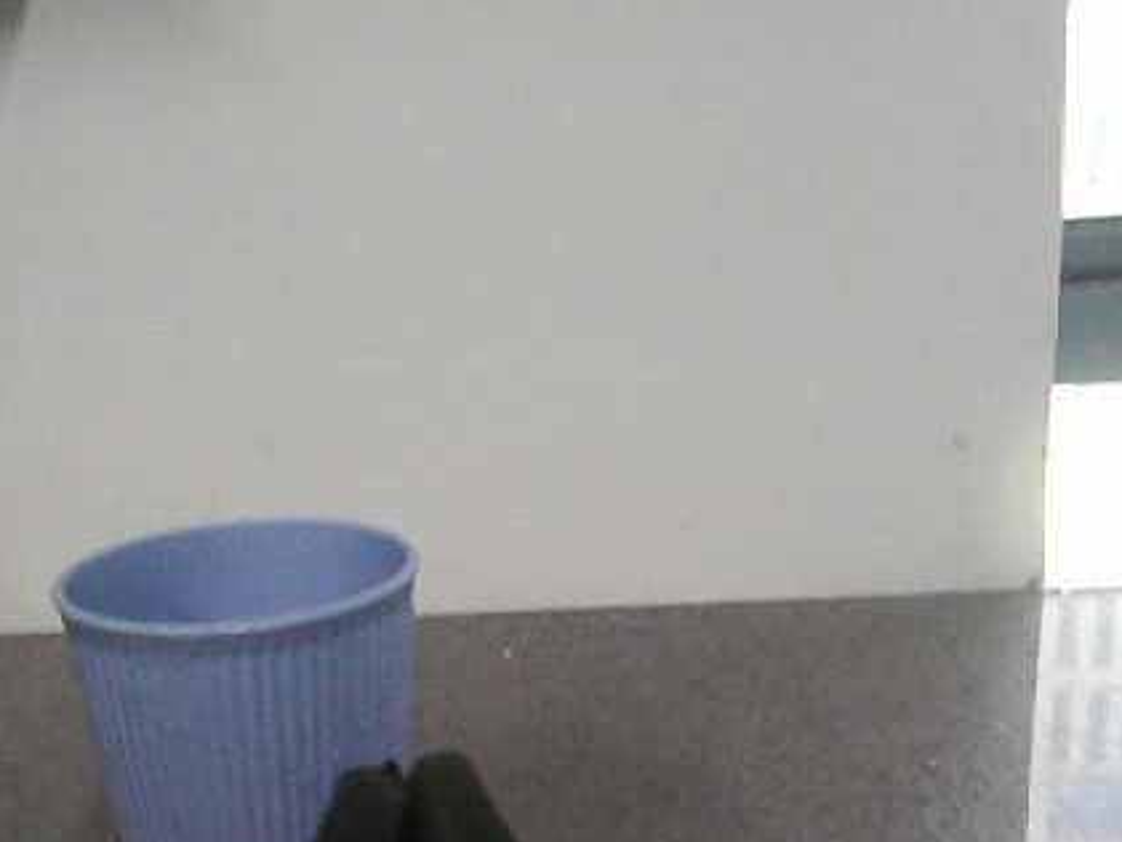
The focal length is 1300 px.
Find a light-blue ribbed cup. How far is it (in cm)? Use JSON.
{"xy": [238, 648], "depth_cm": 25.7}
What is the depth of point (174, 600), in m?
0.324
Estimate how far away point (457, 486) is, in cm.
55.7
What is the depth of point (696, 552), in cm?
56.0
